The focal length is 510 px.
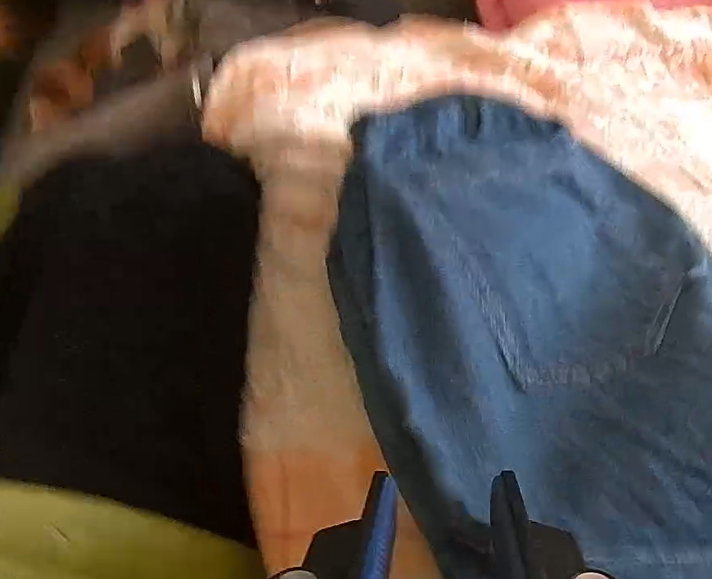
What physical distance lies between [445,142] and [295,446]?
14.8cm

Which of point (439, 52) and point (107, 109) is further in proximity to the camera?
point (107, 109)

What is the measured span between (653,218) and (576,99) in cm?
23.7

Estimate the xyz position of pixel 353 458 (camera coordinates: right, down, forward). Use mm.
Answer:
(-2, 59, 170)

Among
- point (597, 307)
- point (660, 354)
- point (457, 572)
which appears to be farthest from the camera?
point (597, 307)

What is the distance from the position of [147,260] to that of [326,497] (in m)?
0.178

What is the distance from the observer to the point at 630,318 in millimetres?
183

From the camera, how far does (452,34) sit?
1.678 ft

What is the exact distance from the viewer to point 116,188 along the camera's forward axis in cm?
32.6

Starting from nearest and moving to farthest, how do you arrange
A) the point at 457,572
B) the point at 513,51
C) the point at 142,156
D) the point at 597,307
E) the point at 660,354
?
1. the point at 457,572
2. the point at 660,354
3. the point at 597,307
4. the point at 142,156
5. the point at 513,51

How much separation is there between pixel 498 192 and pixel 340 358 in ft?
0.322

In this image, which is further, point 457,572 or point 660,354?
point 660,354

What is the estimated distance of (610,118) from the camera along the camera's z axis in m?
0.378

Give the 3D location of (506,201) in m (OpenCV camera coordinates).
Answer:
(0.064, -0.039, 0.211)

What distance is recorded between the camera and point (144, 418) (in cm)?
20.2

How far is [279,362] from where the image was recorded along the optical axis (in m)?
0.222

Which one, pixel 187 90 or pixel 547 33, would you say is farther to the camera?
pixel 187 90

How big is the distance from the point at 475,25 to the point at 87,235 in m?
0.561

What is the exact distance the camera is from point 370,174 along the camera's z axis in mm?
207

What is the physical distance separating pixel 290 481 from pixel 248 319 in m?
0.101

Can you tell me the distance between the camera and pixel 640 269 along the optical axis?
203mm

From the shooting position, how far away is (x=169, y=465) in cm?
18.9

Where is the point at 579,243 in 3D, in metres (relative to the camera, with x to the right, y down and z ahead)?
(0.101, -0.023, 0.215)
